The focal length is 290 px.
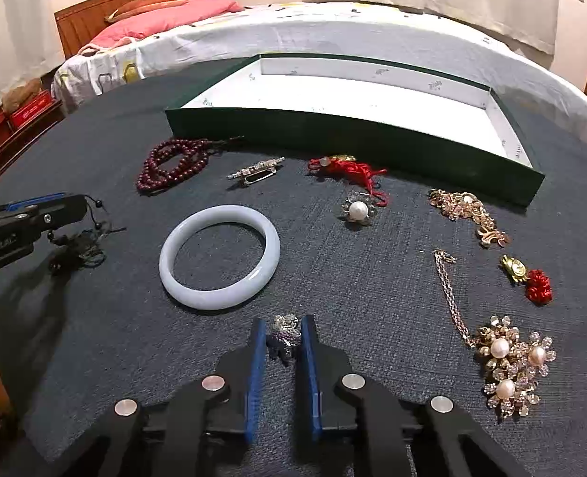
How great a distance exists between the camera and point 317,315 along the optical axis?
0.435 feet

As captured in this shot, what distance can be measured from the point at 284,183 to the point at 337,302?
0.098m

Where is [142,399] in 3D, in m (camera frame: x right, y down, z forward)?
(-0.070, 0.074, 0.105)

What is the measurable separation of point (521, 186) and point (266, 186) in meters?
0.193

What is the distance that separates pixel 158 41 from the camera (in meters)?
0.664

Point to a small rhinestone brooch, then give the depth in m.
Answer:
(283,335), 0.119 m

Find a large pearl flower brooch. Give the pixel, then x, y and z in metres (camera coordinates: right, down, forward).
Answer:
[512,364], at (0.102, 0.056, 0.094)

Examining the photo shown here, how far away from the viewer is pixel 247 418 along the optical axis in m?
0.064

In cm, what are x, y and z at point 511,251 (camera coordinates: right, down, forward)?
(14.3, 0.6, 14.9)

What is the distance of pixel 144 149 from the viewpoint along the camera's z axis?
25.9cm

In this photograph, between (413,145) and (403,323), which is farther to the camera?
(413,145)

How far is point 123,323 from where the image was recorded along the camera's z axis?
5.21 inches

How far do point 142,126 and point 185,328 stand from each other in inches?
11.27

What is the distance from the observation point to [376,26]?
0.466 m

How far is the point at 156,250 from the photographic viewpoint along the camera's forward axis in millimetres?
166

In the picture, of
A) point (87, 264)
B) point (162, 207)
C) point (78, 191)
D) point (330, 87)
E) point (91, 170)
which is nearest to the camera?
point (87, 264)

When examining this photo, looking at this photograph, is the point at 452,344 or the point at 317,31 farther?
the point at 317,31

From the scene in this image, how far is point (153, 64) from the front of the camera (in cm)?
70.4
